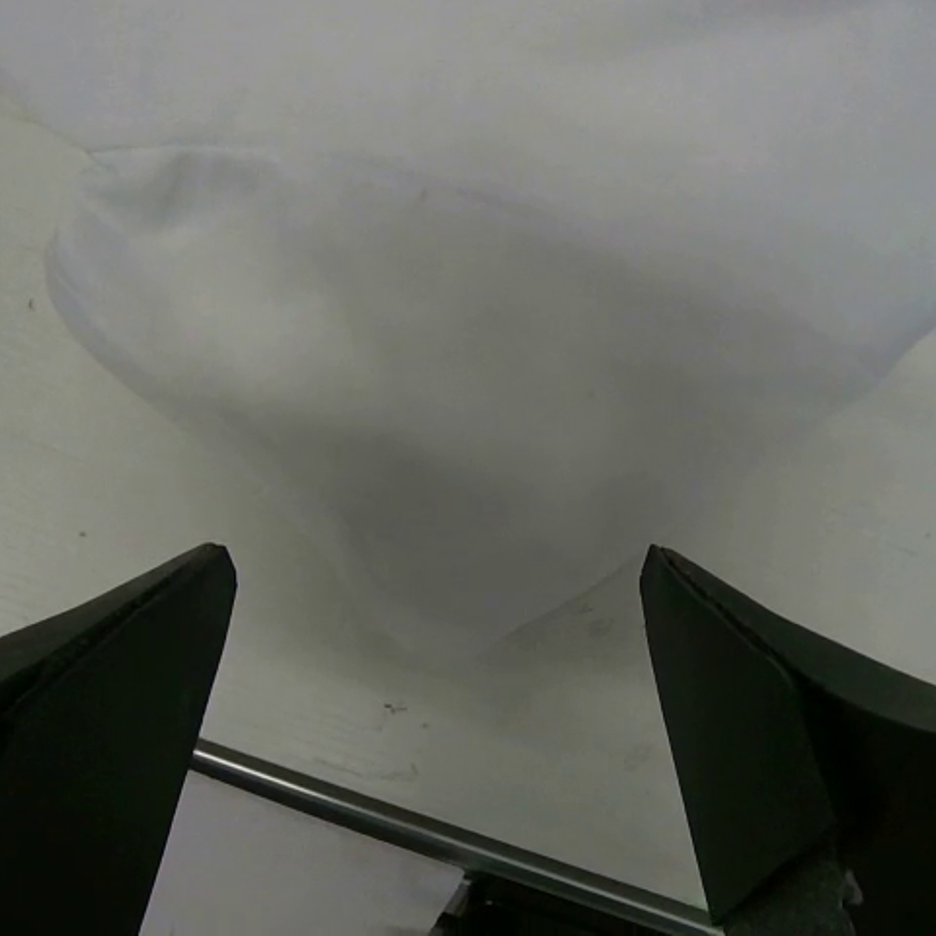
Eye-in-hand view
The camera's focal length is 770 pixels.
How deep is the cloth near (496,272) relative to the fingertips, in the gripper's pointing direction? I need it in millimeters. 67 mm
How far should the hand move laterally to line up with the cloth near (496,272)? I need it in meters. 0.012 m right
